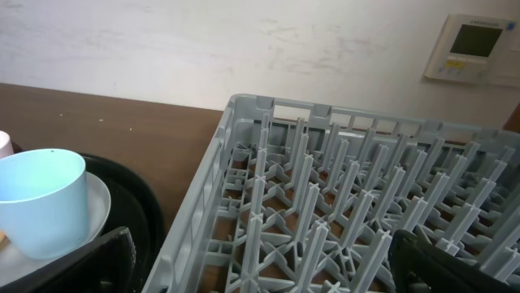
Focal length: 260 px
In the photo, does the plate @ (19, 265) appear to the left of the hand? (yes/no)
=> Yes
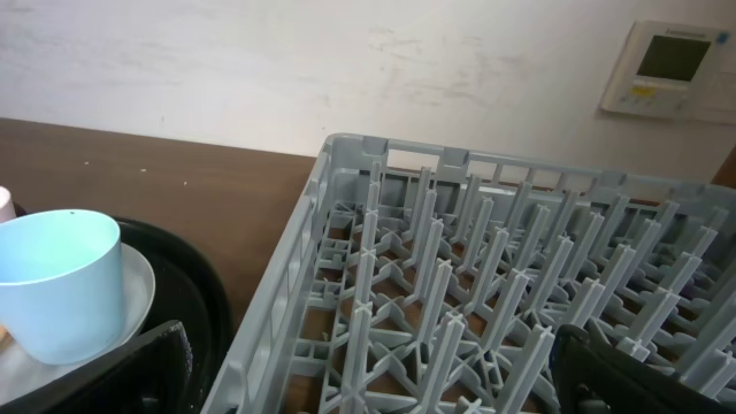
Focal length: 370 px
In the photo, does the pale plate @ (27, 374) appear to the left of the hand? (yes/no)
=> Yes
